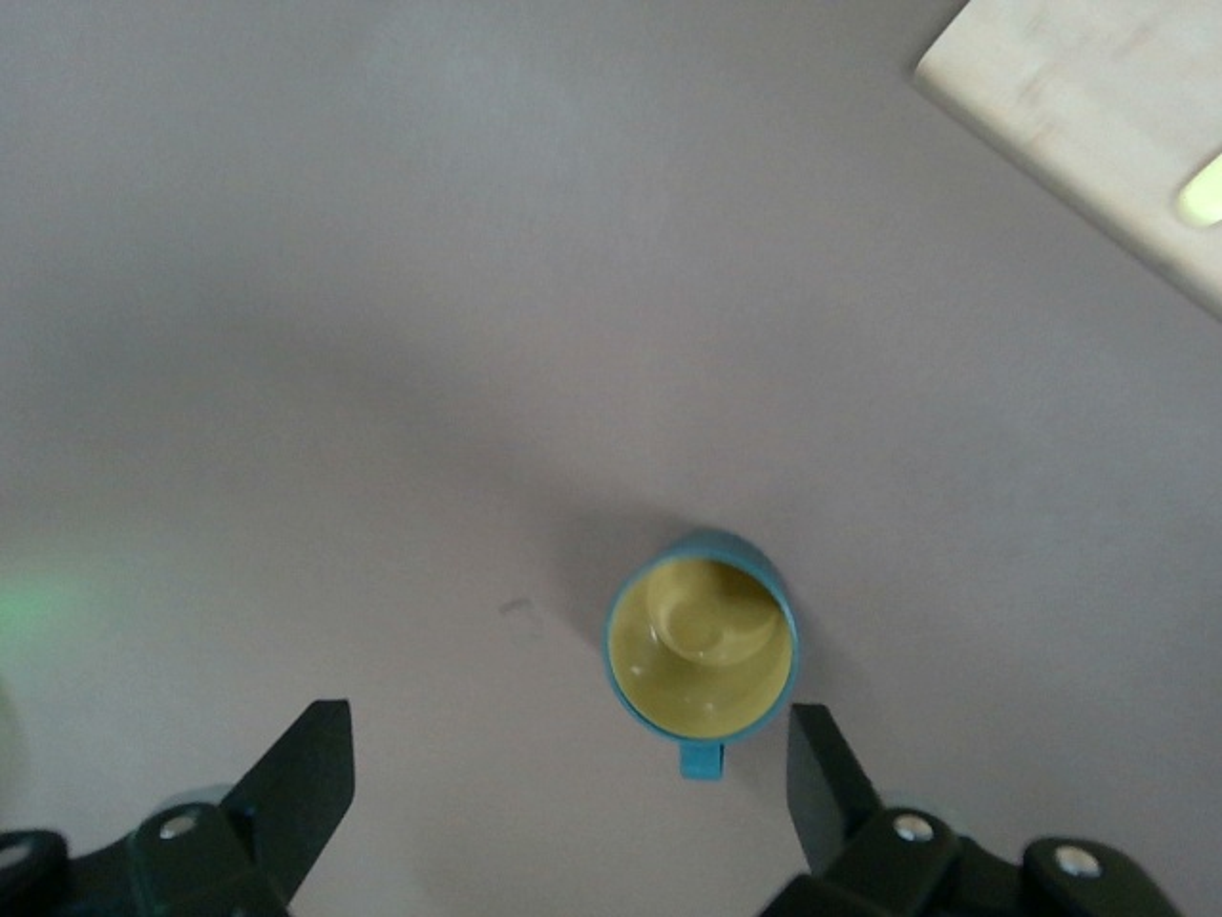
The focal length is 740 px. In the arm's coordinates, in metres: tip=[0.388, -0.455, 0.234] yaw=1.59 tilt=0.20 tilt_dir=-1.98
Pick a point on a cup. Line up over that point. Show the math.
Cup: pixel (701, 629)
Going straight down, the gripper lands at: (680, 579)
Error right in the picture ≈ 0.010 m
Error up in the picture ≈ -0.027 m
Picture right, in the arm's axes = (cos(yaw), sin(yaw)) = (cos(1.59), sin(1.59)) = (-0.019, 1.000)
Picture up, in the arm's axes = (-sin(yaw), cos(yaw)) = (-1.000, -0.019)
Move = error right × picture right + error up × picture up = 0.010 × (-0.019, 1.000) + (-0.027) × (-1.000, -0.019) = (0.027, 0.011) m
New position = tip + move = (0.388, -0.455) + (0.027, 0.011) = (0.415, -0.444) m
Distance to move = √(0.027² + 0.011²) = 0.029 m
Lined up to begin with (within 0.02 m)? 0.029 ≥ 0.02, so no
